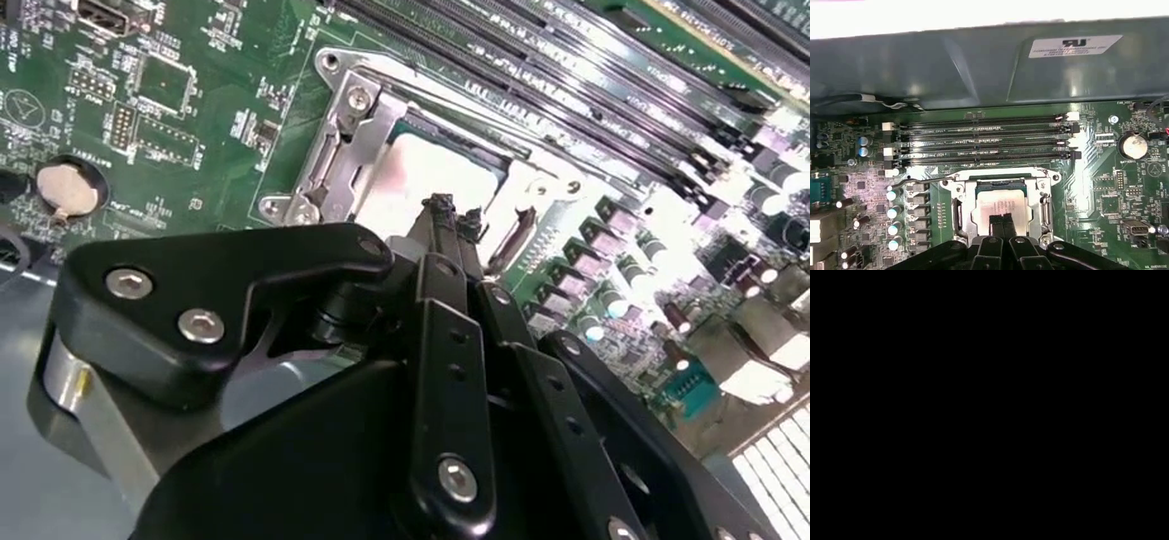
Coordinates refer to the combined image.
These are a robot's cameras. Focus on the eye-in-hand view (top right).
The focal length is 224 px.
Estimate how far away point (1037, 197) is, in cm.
18.2
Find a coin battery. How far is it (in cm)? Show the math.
Location: (1132, 146)
Opposite edges: (1132, 131), (1132, 159)
Span in pixels = 159 - 131 = 28 px
Physical span: about 2.3 cm
Depth = focal length * physical span / span in pixels = 224 * 2.3 / 28 = 18.4 cm
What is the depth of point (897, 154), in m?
0.180
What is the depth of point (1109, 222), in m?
0.187
